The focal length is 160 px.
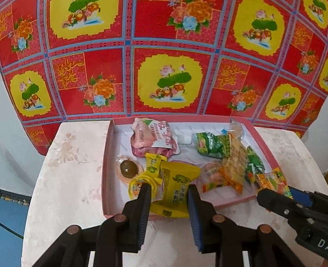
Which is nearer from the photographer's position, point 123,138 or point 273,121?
point 123,138

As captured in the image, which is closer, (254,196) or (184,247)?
(184,247)

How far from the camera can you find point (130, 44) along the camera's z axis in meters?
0.216

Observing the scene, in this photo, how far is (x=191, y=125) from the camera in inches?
11.82

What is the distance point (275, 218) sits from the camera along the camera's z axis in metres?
0.173

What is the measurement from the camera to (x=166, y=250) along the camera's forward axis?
0.473 ft

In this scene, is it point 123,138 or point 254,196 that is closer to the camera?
point 254,196

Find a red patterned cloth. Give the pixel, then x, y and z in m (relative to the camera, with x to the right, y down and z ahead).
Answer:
(173, 49), at (0.015, -0.137, 0.229)

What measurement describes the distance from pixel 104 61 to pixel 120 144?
14.4cm

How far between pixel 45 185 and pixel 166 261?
203 mm

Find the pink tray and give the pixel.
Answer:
(106, 167)

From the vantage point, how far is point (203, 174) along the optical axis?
0.705ft

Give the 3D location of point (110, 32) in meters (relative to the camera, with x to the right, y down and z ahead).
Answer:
(-0.082, -0.158, 0.197)

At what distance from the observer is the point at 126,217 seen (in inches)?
2.89

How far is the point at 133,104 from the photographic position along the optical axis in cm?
29.4

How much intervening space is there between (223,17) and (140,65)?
0.535ft

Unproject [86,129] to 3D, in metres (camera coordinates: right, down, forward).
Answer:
(-0.152, -0.010, 0.281)

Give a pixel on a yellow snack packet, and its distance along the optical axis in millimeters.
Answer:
(176, 183), 112 millimeters

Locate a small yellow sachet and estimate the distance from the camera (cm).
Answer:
(153, 165), 21.1 cm

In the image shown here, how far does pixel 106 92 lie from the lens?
26.8 cm

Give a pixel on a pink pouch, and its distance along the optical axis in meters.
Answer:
(155, 136), 0.239 meters

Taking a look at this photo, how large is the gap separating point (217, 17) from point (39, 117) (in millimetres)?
402
